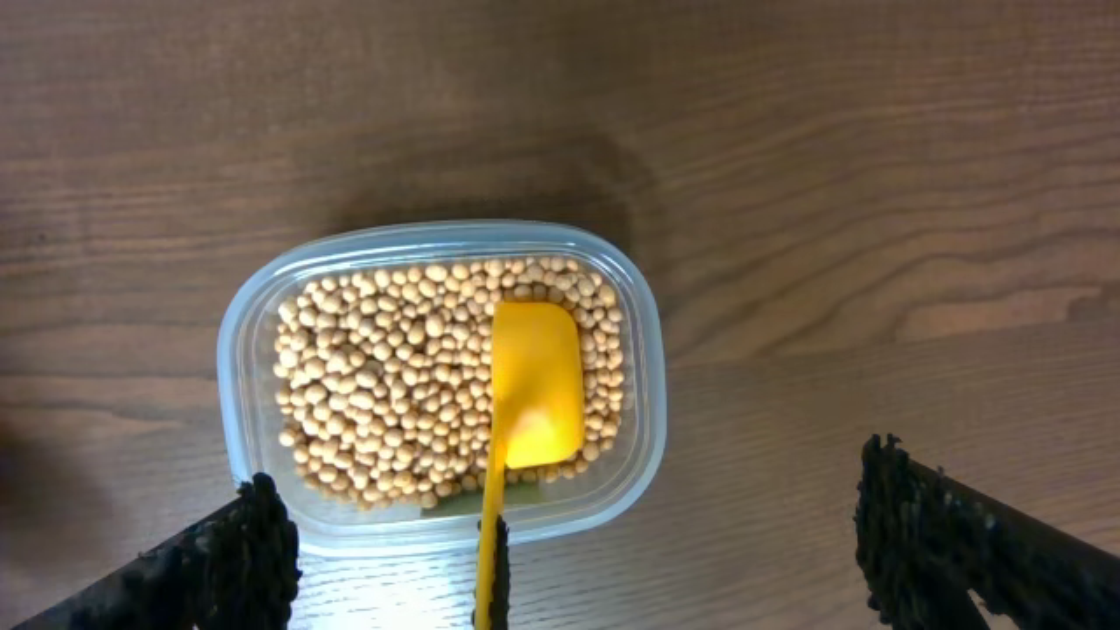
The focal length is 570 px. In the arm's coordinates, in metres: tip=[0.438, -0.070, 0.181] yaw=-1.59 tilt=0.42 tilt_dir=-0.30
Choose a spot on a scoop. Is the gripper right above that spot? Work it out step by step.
Scoop: pixel (534, 352)
Going straight down, the gripper lands at: (517, 400)
Gap right in the picture ≈ 0.006 m
Gap up in the picture ≈ 0.017 m
Picture right, in the arm's axes = (cos(yaw), sin(yaw)) = (cos(-1.59), sin(-1.59)) = (-0.019, -1.000)
Picture up, in the arm's axes = (-sin(yaw), cos(yaw)) = (1.000, -0.019)
Move = gap right × picture right + gap up × picture up = 0.006 × (-0.019, -1.000) + 0.017 × (1.000, -0.019) = (0.017, -0.006) m
Target = tip + move = (0.438, -0.070) + (0.017, -0.006) = (0.455, -0.076) m
Distance to move = √(0.017² + (-0.006)²) = 0.018 m
Lined up (within 0.02 m)? 0.018 < 0.02, so yes
